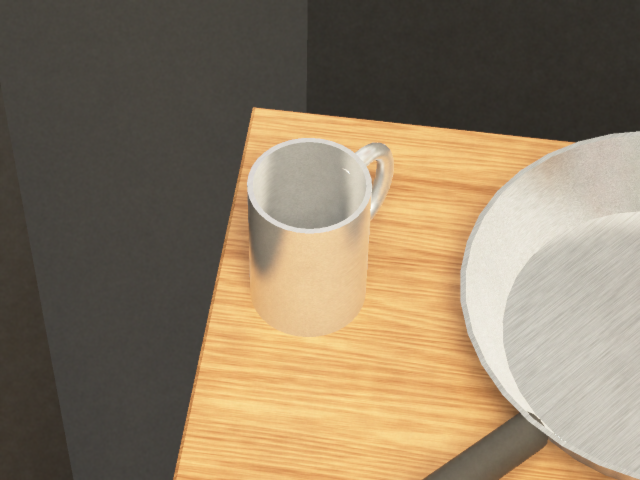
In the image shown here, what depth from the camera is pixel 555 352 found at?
0.985m

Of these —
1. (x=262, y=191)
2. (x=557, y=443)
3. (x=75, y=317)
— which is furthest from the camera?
(x=75, y=317)

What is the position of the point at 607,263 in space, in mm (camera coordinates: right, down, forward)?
(166, 14, 1025)

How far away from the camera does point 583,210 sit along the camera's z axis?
1041 millimetres

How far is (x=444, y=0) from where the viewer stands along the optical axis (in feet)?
4.826

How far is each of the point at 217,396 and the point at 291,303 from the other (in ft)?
0.213

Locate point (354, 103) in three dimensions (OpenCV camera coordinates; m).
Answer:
(0.031, -0.122, 1.583)

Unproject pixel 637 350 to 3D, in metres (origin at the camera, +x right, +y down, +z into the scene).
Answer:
(0.177, 0.062, 0.987)

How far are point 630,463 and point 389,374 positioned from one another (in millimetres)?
139

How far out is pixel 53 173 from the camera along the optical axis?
89.25 inches

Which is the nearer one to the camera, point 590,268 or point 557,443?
point 557,443

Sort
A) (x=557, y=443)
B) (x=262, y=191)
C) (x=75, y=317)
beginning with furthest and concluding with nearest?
1. (x=75, y=317)
2. (x=262, y=191)
3. (x=557, y=443)

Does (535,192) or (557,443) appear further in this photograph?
(535,192)

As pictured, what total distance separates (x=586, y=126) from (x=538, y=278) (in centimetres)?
57.4

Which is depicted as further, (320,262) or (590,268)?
(590,268)

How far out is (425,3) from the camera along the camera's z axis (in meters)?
1.477

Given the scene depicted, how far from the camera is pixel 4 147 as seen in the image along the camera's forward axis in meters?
1.162

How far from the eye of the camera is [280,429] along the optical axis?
3.137ft

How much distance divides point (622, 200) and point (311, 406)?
23.0 cm

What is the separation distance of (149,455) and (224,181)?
414 mm

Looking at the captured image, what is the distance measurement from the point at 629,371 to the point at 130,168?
4.496 ft

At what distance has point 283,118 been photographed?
1096 millimetres

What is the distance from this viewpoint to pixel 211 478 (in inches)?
36.88
